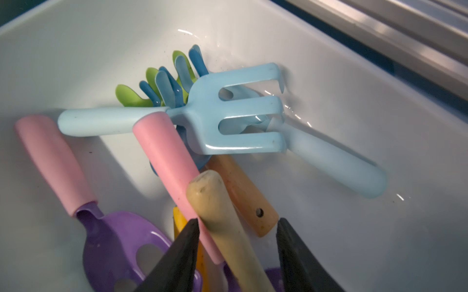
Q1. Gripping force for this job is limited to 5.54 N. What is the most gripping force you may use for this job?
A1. I may use at most 5.54 N of gripping force.

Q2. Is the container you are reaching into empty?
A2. No, it isn't.

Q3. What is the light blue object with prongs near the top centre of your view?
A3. It is a toy-like hand rake or garden fork.

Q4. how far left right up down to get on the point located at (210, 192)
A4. 0.5 inches left; 1.0 inches up.

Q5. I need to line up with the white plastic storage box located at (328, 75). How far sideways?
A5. 2.9 inches right.

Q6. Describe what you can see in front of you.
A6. A white plastic bin holds a jumble of colourful hand tools, including a light blue fork-like rake, pink handles and a purple tool head. Green and blue pronged pieces lie behind the rake, and a pale rod-like handle stands near the dark gripper fingers at the bottom.

